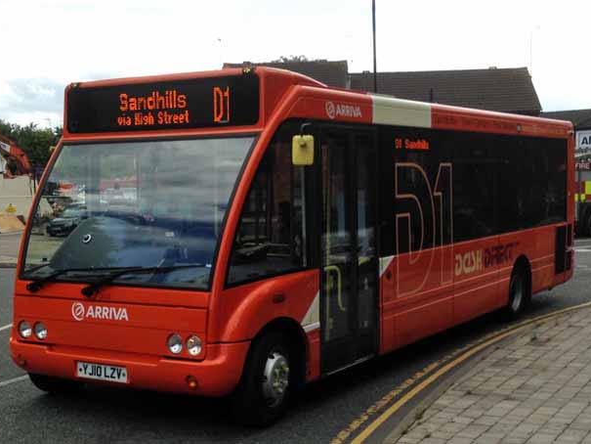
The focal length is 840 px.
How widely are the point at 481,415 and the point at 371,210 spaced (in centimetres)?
233

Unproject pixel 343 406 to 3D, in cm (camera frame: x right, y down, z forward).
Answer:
(40, 155, 707)

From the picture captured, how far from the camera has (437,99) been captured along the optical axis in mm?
67806

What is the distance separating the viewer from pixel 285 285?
6.52m

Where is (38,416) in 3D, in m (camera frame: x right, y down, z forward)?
(-2.06, 1.55, 6.71)

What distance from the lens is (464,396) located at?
263 inches

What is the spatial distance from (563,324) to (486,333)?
928 millimetres

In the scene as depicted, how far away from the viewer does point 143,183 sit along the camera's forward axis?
651 cm

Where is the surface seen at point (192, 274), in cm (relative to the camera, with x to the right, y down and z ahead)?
(-74, 38, 603)

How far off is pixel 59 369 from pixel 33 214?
131 centimetres

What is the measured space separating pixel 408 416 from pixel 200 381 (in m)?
1.62

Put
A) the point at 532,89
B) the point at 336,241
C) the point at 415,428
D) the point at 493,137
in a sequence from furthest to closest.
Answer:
the point at 532,89 → the point at 493,137 → the point at 336,241 → the point at 415,428

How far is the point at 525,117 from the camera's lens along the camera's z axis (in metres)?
11.5

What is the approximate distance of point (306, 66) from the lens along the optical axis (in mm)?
69437

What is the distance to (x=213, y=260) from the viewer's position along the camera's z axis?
5969 millimetres

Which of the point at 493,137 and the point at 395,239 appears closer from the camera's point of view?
the point at 395,239

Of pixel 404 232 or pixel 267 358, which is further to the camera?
pixel 404 232

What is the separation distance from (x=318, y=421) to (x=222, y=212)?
1848mm

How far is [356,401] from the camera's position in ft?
23.7

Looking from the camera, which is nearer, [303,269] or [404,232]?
[303,269]

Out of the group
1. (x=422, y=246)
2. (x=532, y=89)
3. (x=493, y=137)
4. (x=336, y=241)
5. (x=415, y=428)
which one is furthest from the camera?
(x=532, y=89)

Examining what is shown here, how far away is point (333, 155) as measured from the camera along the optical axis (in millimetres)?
7230

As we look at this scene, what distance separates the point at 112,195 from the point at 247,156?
1.19 meters
